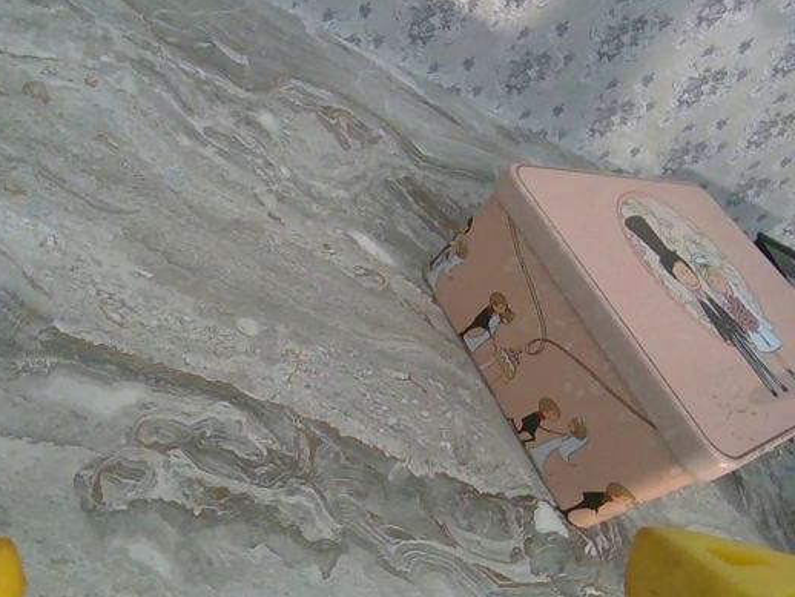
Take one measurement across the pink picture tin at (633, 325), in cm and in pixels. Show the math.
Actual span ≈ 17.8 cm
Endpoints: (539, 166), (722, 476)
Apparent span = √((722 − 539)² + (476 − 166)²) = 360 px
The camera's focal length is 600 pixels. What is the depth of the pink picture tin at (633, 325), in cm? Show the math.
Depth = focal length × actual span ÷ apparent span = 600 × 17.8 ÷ 360 = 29.7 cm
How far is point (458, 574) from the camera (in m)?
0.260
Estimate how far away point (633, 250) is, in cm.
32.3
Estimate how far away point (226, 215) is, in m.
0.322
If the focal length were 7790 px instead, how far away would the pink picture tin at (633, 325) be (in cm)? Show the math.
Depth = focal length × actual span ÷ apparent span = 7790 × 17.8 ÷ 360 = 385.2 cm
